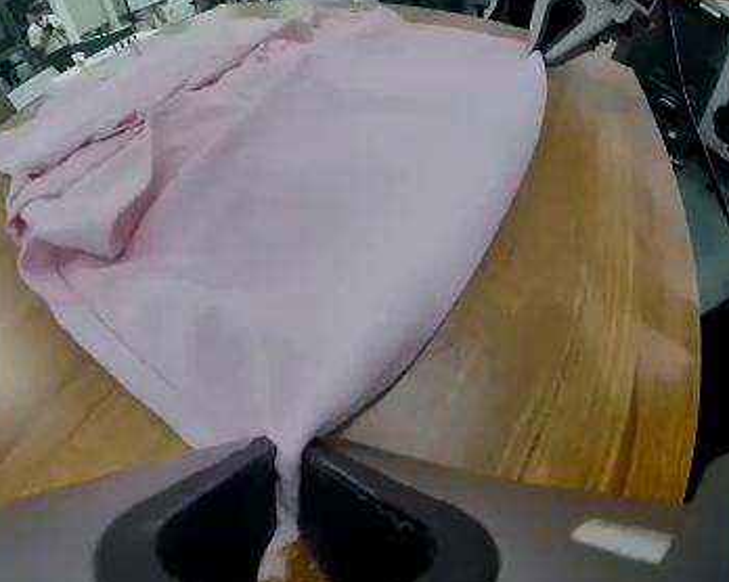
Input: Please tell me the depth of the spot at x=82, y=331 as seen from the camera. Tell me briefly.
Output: The z-distance from the camera to the spot at x=82, y=331 is 12.0 centimetres.
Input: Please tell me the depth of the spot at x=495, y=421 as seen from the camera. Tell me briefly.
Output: The z-distance from the camera to the spot at x=495, y=421 is 12.4 centimetres.
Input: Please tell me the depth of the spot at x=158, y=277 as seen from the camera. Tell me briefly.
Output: The z-distance from the camera to the spot at x=158, y=277 is 13.6 centimetres.
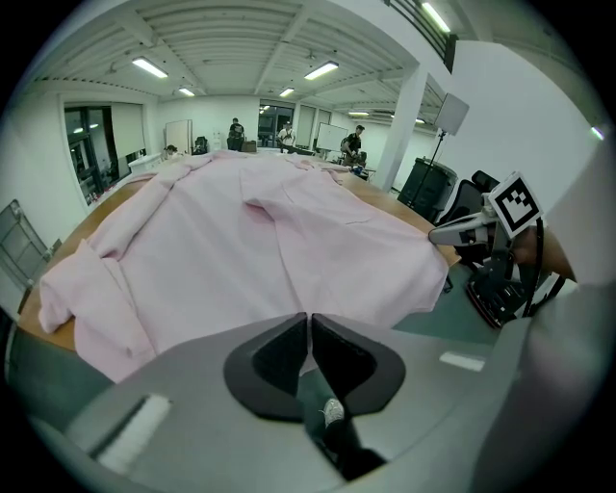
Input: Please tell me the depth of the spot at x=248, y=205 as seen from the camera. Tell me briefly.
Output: The z-distance from the camera to the spot at x=248, y=205 is 24.2 centimetres.
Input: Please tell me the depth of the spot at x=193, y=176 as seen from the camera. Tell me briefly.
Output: The z-distance from the camera to the spot at x=193, y=176 is 34.2 centimetres.
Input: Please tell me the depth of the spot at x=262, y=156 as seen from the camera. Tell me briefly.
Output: The z-distance from the camera to the spot at x=262, y=156 is 63.9 centimetres.
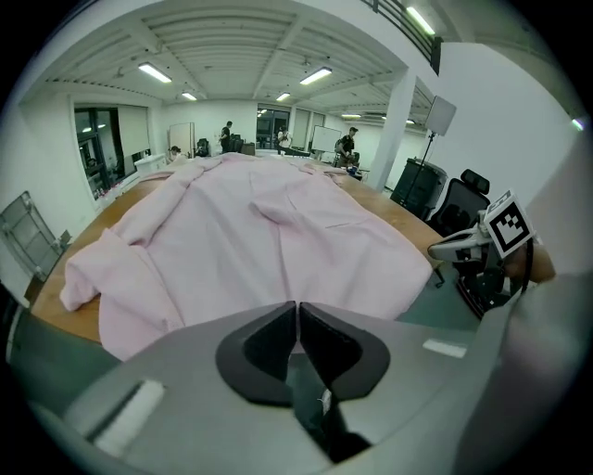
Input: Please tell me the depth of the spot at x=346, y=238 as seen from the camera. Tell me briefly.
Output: The z-distance from the camera to the spot at x=346, y=238 is 22.7 centimetres.
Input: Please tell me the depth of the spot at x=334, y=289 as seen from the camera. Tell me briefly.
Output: The z-distance from the camera to the spot at x=334, y=289 is 14.9 centimetres.
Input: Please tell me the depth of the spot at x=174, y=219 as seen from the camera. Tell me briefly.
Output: The z-distance from the camera to the spot at x=174, y=219 is 20.6 centimetres.
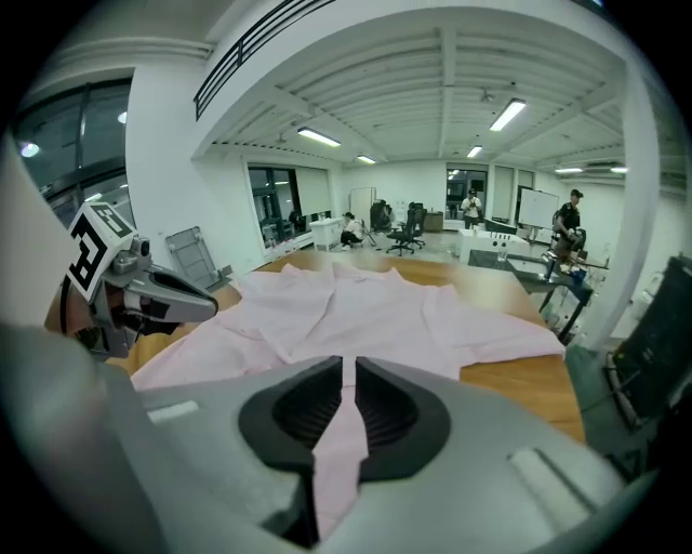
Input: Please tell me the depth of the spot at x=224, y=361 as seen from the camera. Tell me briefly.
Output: The z-distance from the camera to the spot at x=224, y=361 is 24.3 centimetres.
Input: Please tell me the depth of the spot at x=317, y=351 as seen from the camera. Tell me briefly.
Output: The z-distance from the camera to the spot at x=317, y=351 is 26.7 centimetres.
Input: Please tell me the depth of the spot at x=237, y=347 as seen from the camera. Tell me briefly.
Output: The z-distance from the camera to the spot at x=237, y=347 is 27.6 centimetres.
